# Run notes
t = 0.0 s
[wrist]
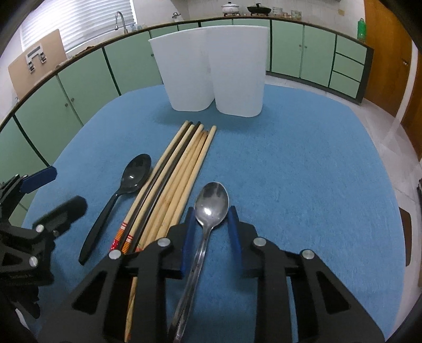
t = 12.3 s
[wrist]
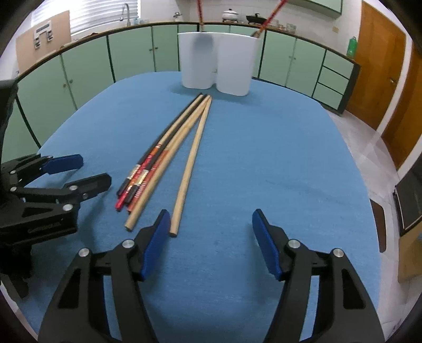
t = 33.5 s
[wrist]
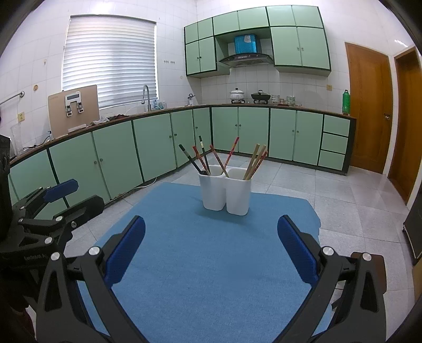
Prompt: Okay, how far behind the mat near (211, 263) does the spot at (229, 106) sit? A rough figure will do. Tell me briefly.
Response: Approximately 1888 mm.

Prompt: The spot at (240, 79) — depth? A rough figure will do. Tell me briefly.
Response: Around 2384 mm.

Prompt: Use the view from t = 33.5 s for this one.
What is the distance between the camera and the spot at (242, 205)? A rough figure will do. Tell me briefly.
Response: Estimated at 441 mm.

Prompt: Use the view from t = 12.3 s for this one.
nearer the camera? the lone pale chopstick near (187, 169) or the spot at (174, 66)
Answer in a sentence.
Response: It looks like the lone pale chopstick near (187, 169) is nearer.

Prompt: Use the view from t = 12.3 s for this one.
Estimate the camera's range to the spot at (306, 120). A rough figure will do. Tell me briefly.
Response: Roughly 252 mm from the viewpoint.

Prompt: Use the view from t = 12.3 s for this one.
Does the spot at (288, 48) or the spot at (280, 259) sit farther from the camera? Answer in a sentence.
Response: I'd go with the spot at (288, 48).

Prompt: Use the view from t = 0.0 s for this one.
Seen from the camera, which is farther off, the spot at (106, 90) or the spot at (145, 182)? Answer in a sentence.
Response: It's the spot at (106, 90).

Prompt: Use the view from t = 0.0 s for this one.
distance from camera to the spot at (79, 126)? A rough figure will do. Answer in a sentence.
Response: I'd say 919 mm.

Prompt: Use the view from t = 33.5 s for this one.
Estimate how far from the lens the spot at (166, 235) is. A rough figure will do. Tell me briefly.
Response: Approximately 398 mm.

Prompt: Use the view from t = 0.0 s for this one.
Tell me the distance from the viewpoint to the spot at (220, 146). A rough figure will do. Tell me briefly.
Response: 175 mm.

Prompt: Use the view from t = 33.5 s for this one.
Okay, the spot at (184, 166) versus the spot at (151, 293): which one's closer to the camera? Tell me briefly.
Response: The spot at (151, 293), I think.

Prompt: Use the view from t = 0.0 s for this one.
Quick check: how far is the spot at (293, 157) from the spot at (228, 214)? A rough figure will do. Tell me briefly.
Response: Best guess: 93 mm.

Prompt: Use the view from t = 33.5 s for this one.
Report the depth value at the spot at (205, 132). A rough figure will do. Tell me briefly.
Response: About 2404 mm from the camera.

